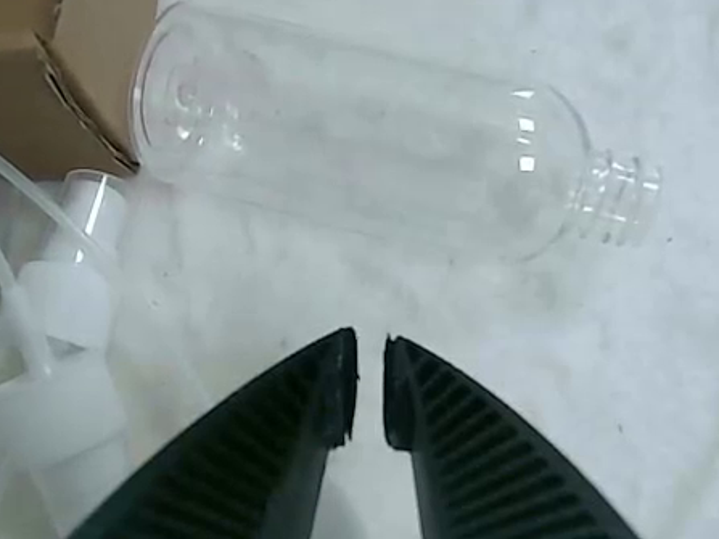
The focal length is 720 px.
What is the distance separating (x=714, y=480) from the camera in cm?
15.5

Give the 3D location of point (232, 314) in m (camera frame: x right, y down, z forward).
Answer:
(-0.030, 0.011, 0.175)

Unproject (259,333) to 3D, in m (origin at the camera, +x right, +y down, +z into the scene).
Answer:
(-0.023, 0.015, 0.173)

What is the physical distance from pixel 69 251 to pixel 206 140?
4.3 cm

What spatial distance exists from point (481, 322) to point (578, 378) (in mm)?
25

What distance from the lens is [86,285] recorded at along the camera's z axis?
0.566ft

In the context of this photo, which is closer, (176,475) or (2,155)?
(176,475)

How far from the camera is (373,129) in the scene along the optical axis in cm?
18.8

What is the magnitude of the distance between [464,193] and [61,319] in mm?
99

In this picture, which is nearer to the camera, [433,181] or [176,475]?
[176,475]

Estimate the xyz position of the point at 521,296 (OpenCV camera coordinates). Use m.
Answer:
(0.039, 0.007, 0.171)

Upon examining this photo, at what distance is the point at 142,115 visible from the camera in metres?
0.191

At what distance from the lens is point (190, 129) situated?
0.625 feet

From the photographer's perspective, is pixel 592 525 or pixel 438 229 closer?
pixel 592 525

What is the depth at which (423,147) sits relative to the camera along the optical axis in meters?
0.186

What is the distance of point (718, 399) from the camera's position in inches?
6.33

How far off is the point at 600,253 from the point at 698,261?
0.077 feet

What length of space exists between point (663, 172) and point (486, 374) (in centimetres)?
6.9

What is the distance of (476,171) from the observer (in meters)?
0.183

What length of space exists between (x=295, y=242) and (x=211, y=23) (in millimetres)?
69

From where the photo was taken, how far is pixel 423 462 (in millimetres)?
109
